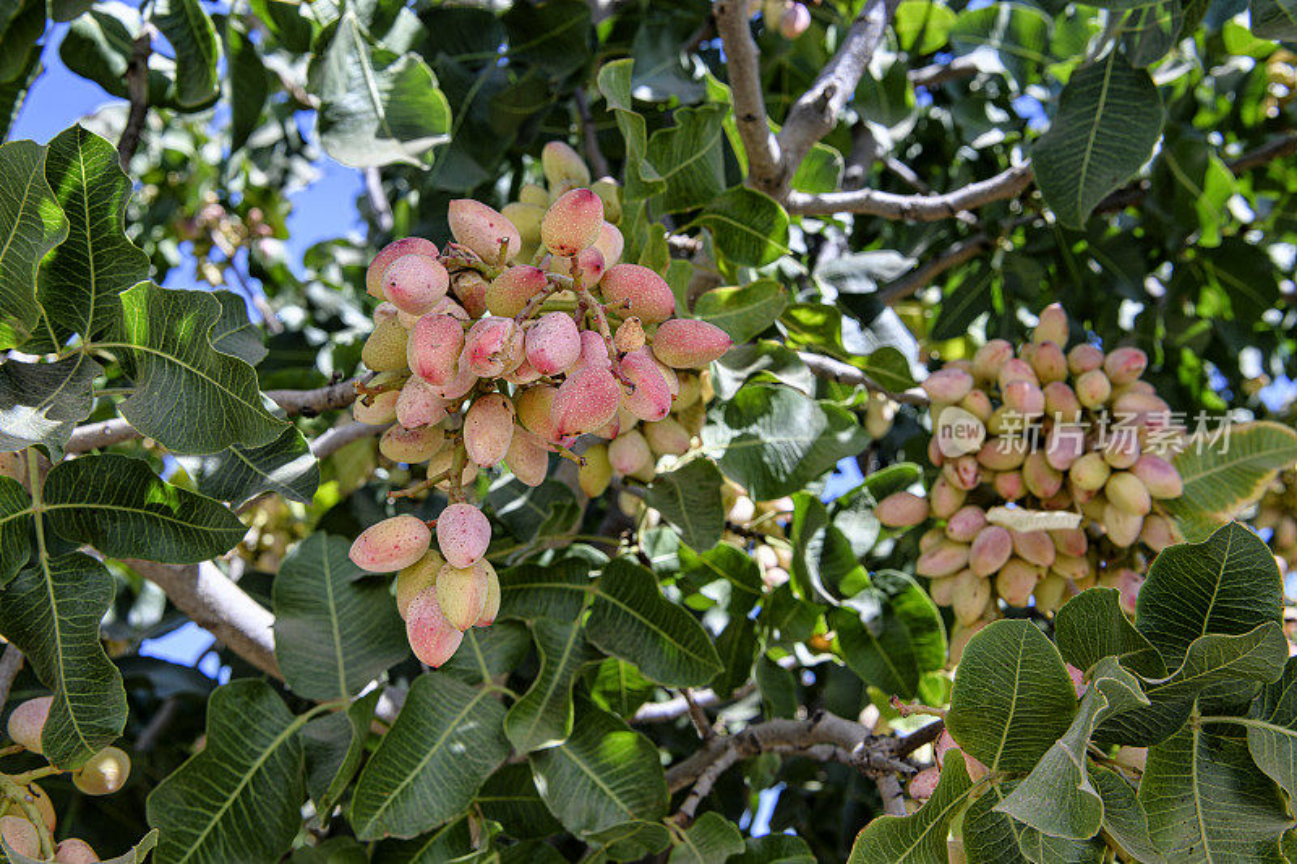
the unripe pistachio hull at (391, 543) max extent - 2.4 cm
the unripe pistachio hull at (391, 543) width estimate - 1.5 cm
physical length of the green leaf at (86, 242) - 6.2 cm
depth reading for the green leaf at (86, 242) - 51.8 cm
